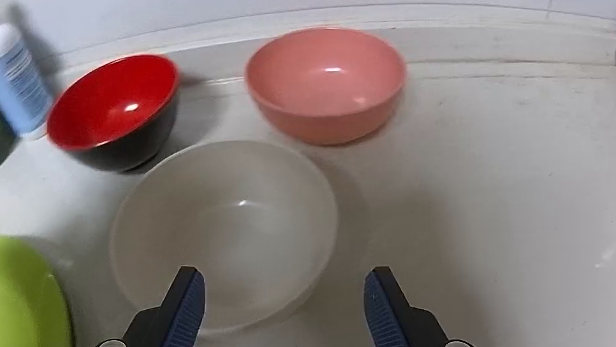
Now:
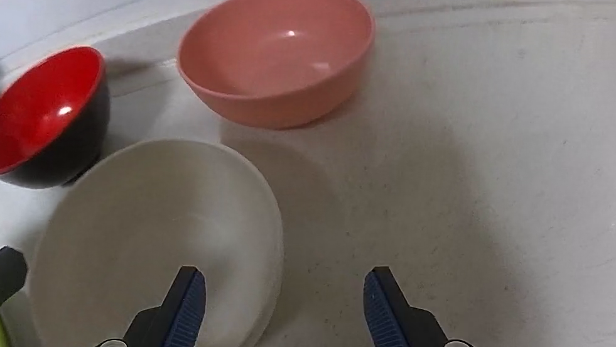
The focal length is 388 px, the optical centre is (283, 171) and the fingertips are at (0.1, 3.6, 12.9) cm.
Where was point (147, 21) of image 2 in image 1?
[210, 42]
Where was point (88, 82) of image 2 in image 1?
[165, 86]
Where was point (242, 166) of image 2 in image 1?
[308, 168]
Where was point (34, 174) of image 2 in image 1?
[94, 160]
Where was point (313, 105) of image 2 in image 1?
[351, 129]
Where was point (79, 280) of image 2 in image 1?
[147, 252]
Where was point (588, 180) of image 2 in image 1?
[573, 213]
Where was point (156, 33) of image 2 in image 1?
[216, 54]
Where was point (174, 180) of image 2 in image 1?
[243, 175]
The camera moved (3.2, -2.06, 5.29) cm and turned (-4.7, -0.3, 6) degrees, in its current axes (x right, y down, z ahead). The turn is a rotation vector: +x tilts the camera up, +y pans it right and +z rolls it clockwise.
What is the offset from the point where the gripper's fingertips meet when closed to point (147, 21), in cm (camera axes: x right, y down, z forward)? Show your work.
Match in image 1: (210, 42)
Lens distortion: too large to triangulate
Depth by eye ≈ 30.4 cm
Right of the camera ≈ -11.8 cm
Down from the camera ≈ -13.0 cm
Offset = (right, down, depth) - fingertips = (-11.8, -13.0, 30.4) - (0.1, 3.6, 12.9) = (-11.9, -16.6, 17.5) cm
Would the fingertips close on that exact spot? no
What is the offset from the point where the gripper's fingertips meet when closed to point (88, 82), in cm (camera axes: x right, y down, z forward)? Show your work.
Match in image 1: (165, 86)
Lens distortion: too large to triangulate
Depth by eye ≈ 26.6 cm
Right of the camera ≈ -15.0 cm
Down from the camera ≈ -6.8 cm
Offset = (right, down, depth) - fingertips = (-15.0, -6.8, 26.6) - (0.1, 3.6, 12.9) = (-15.1, -10.4, 13.7) cm
Would the fingertips close on that exact spot? no
